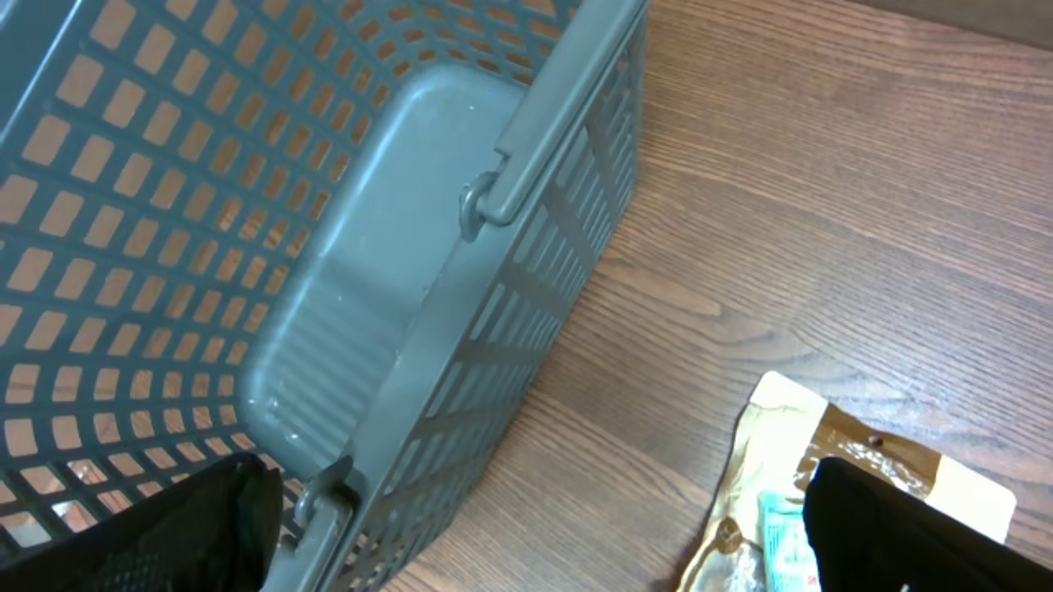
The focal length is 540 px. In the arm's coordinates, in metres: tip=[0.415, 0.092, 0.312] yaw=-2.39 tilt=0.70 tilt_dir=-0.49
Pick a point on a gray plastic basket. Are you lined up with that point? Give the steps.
Gray plastic basket: pixel (316, 191)
Going straight down, the gripper lands at: (637, 426)
Error right in the picture ≈ -0.253 m
Error up in the picture ≈ 0.186 m
Picture right, in the arm's axes = (cos(yaw), sin(yaw)) = (cos(-2.39), sin(-2.39)) = (-0.731, -0.683)
Picture up, in the arm's axes = (-sin(yaw), cos(yaw)) = (0.683, -0.731)
Move = error right * picture right + error up * picture up = -0.253 * (-0.731, -0.683) + 0.186 * (0.683, -0.731) = (0.312, 0.037) m
Target = tip + move = (0.415, 0.092) + (0.312, 0.037) = (0.727, 0.129) m
Distance to move = sqrt(0.312^2 + 0.037^2) = 0.314 m
Lined up (within 0.02 m)? 0.314 >= 0.02, so no
